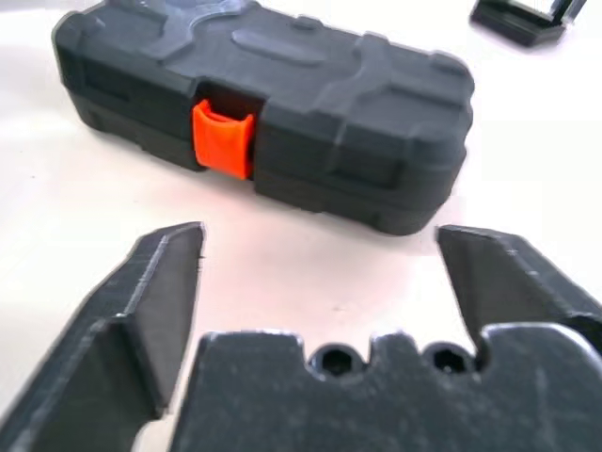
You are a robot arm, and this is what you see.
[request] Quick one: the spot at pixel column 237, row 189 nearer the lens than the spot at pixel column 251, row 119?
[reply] nope
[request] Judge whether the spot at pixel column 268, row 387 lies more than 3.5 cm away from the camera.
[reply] yep
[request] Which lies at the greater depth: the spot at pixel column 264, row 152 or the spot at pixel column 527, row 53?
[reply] spot at pixel column 527, row 53
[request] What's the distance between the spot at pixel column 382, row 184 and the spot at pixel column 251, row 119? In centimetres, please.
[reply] 7.1
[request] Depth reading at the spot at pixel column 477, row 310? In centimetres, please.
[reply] 8.4
